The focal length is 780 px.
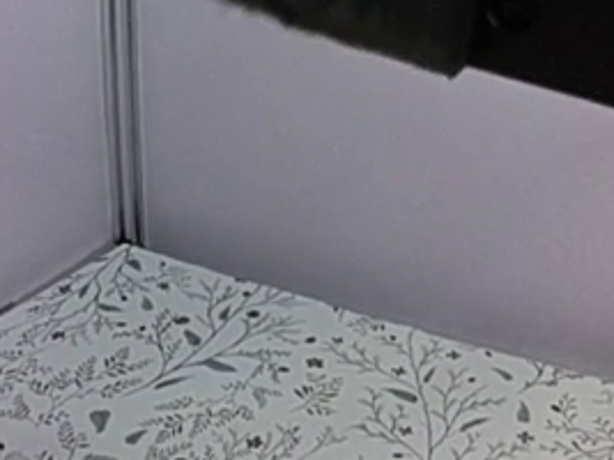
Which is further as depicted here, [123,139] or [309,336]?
[123,139]

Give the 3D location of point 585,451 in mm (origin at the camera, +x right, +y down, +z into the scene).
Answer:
(234, 191, 622)

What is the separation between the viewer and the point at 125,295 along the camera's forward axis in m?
0.833

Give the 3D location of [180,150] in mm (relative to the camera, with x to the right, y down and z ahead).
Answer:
(-150, -93, 921)

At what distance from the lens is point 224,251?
94.8 cm

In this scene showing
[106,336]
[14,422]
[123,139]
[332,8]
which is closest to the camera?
[332,8]

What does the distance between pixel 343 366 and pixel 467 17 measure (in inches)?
25.29

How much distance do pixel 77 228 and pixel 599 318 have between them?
596 mm

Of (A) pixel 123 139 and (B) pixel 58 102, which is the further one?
(A) pixel 123 139

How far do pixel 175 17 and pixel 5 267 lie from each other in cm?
33.8

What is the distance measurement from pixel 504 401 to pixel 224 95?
1.466 feet

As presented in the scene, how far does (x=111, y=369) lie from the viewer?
710 mm

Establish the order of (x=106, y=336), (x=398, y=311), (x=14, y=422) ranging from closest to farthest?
(x=14, y=422), (x=106, y=336), (x=398, y=311)

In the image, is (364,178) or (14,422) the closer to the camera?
(14,422)

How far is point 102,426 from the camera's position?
0.637 metres

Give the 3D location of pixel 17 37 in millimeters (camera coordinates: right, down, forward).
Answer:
(-299, -193, 752)

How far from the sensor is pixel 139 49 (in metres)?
0.894

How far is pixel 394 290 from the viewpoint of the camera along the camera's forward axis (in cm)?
86.1

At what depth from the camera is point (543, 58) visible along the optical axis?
11.0 cm

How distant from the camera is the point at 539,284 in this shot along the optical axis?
785mm

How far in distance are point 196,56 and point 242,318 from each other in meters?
0.297

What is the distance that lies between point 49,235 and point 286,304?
0.927 ft

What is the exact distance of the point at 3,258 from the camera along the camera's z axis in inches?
31.64
